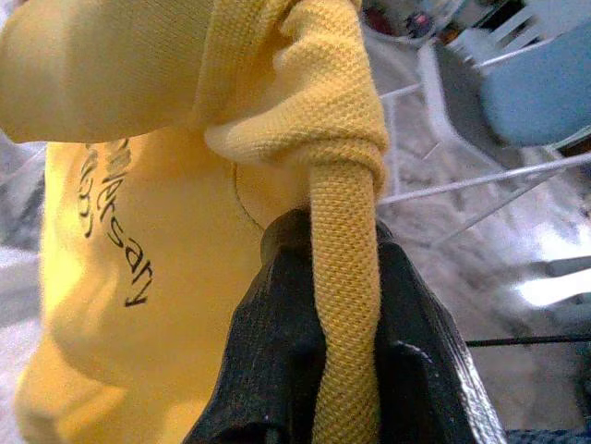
Q: Distance between the surface at (381,139) and the surface at (212,52) please
I need it in inches.
A: 1.8 inches
Q: Distance from camera to the surface at (316,391): does it exceed 1.4 inches? (Y/N)
A: Y
Q: what depth is the surface at (238,236) at
I need it in inches.
A: 4.6 inches
Q: what is distance of the surface at (403,261) to the camera
I need it in inches.
A: 2.7 inches
Q: How far into the scene is the surface at (212,52), counting from the camera? I need it in inches.
A: 3.3 inches
Q: between the surface at (571,119) and the surface at (381,139) which is further from camera
A: the surface at (571,119)
Q: Camera distance of the surface at (289,141)? I need it in inches.
A: 2.5 inches
